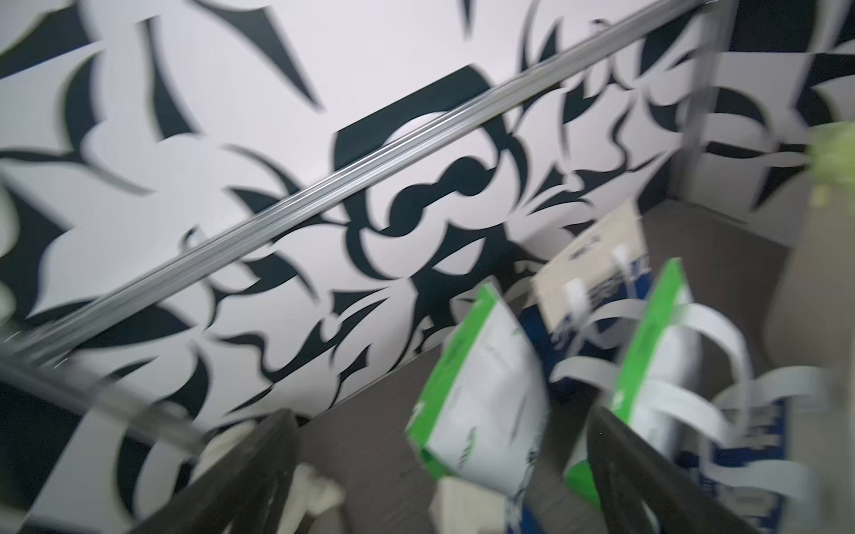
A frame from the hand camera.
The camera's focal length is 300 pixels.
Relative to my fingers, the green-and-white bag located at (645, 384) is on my right.
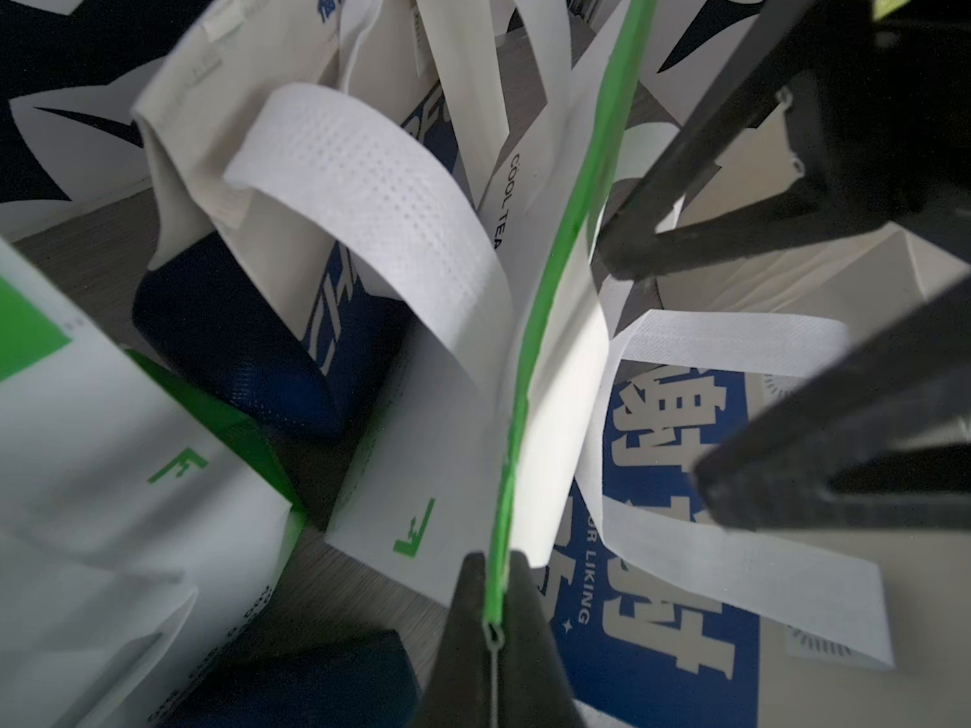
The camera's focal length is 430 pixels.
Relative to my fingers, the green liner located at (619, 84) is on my right.
